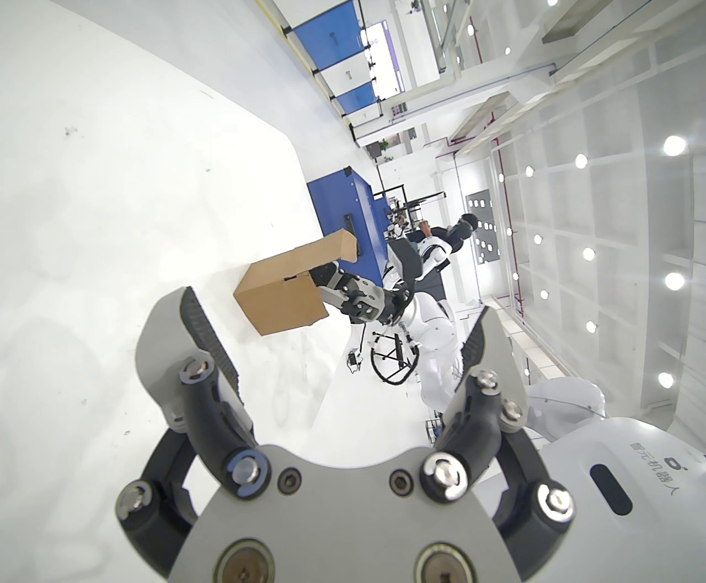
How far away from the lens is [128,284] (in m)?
0.226

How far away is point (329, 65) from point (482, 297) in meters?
6.114

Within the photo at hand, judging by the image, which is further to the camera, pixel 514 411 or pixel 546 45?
pixel 546 45

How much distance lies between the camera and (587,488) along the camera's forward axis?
30.5cm

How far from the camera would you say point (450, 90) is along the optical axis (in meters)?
4.928

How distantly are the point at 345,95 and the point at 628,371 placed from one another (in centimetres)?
761.8

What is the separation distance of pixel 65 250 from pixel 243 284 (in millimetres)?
197

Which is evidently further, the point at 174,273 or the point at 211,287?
the point at 211,287

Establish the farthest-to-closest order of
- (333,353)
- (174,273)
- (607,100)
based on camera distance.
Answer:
1. (607,100)
2. (333,353)
3. (174,273)

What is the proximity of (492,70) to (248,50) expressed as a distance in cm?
477.7

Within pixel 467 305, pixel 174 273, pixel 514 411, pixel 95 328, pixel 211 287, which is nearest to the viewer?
pixel 514 411

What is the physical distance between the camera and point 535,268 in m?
6.393

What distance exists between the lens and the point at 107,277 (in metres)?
0.211

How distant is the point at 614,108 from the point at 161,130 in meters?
6.447

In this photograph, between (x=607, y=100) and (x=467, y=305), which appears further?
(x=467, y=305)

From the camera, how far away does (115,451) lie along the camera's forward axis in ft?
0.606

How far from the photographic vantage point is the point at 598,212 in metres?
4.621

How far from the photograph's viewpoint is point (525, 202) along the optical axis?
245.79 inches

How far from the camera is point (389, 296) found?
45.0cm

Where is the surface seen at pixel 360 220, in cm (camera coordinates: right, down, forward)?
(5.3, -24.5, 83.3)

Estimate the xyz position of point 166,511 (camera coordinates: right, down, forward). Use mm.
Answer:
(-48, 57, 66)

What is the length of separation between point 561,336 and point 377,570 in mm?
7967

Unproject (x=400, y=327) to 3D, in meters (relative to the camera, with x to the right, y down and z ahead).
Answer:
(0.097, 0.049, 0.455)
